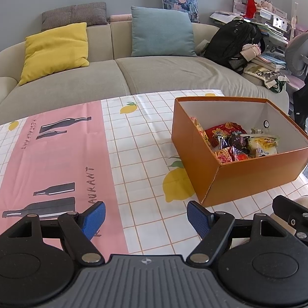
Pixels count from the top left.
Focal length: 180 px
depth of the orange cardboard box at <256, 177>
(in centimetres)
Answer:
It's roughly 29.5 cm from the lens.
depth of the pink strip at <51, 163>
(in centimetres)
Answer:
It's roughly 39.3 cm from the lens.
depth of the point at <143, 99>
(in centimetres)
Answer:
It's roughly 63.7 cm from the lens.
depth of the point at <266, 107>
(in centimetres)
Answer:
It's roughly 45.0 cm from the lens.
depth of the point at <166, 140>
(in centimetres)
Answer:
It's roughly 46.1 cm from the lens.
